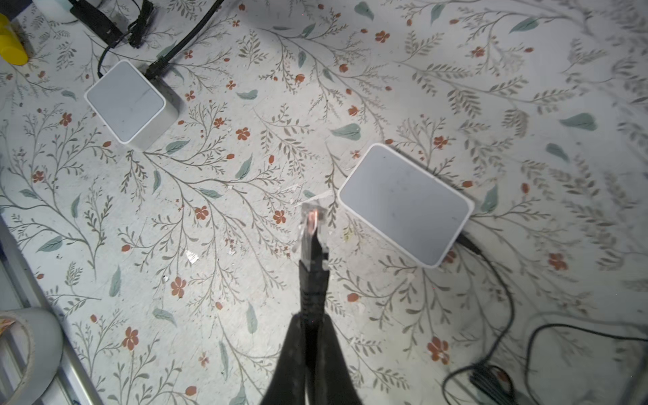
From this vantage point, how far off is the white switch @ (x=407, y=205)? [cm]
20.3 centimetres
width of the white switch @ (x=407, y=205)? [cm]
7.1 centimetres
